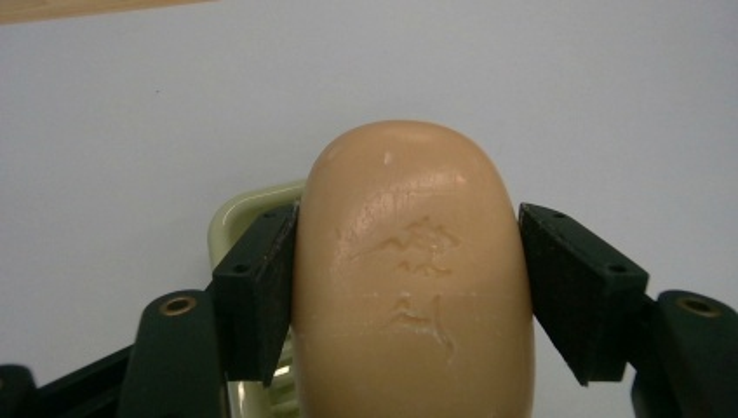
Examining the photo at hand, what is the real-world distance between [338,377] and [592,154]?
9.16 inches

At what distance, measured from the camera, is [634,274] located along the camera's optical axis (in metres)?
0.066

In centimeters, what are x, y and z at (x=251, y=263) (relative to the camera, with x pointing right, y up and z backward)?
(-2.2, -1.0, -7.1)

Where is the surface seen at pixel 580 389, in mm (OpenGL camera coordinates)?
(93, -80, -166)

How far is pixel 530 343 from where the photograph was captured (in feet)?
0.265

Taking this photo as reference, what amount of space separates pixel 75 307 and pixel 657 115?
1.191 feet

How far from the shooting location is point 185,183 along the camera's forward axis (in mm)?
203

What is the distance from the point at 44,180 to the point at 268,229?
186 mm

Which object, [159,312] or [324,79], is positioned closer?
[159,312]

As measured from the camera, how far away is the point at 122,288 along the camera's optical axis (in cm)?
17.1

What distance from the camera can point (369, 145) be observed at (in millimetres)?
90

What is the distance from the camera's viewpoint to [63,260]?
17.6 centimetres

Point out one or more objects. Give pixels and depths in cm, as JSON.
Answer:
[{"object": "soap bar", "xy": [413, 281], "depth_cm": 7.6}]

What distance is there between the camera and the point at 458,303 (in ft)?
0.247

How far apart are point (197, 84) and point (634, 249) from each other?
0.910 feet

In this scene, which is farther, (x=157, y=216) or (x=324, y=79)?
(x=324, y=79)

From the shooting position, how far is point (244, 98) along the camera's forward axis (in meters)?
0.238

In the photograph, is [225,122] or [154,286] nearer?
[154,286]
